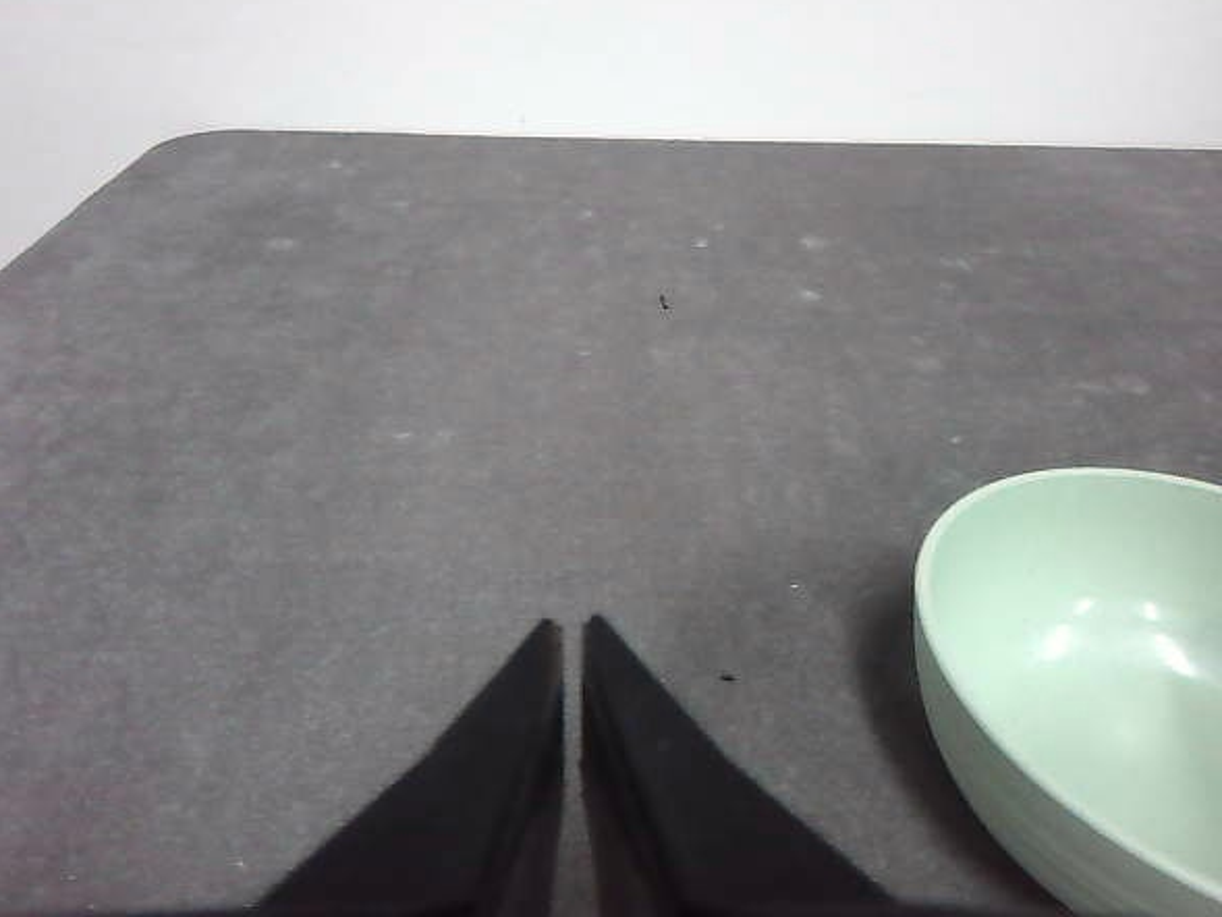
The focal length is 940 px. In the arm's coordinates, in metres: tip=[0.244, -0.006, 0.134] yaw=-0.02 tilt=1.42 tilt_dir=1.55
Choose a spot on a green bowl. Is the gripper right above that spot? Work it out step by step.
Green bowl: at (1067, 604)
Spot straight below the gripper: below the image
Gap right in the image ≈ 0.141 m
Gap up in the image ≈ 0.116 m
Image right, in the arm's axes = (cos(yaw), sin(yaw)) = (cos(-0.02), sin(-0.02)) = (1.000, -0.020)
Image up, in the arm's axes = (-sin(yaw), cos(yaw)) = (0.020, 1.000)
Move = gap right · image right + gap up · image up = 0.141 · (1.000, -0.020) + 0.116 · (0.020, 1.000) = (0.143, 0.113) m
New position = tip + move = (0.244, -0.006) + (0.143, 0.113) = (0.387, 0.107) m
Distance to move = √(0.143² + 0.113²) = 0.182 m
Lined up (within 0.02 m)? 0.182 ≥ 0.02, so no
